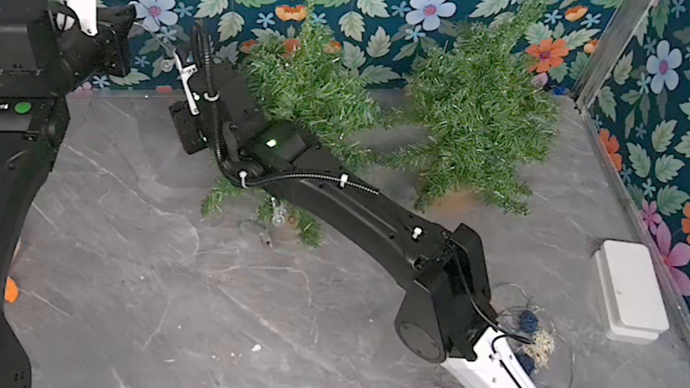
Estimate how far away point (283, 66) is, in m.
0.749
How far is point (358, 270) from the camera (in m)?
0.988
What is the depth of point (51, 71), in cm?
66.3
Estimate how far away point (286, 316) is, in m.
0.940
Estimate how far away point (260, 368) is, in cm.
89.2
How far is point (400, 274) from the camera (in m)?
0.613
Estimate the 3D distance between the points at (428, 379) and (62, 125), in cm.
61.2
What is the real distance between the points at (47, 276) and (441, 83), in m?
0.678
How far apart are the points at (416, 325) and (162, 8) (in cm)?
73.6
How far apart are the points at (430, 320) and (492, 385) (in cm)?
12.1
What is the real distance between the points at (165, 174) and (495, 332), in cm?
63.7
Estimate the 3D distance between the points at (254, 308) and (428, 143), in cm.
37.5
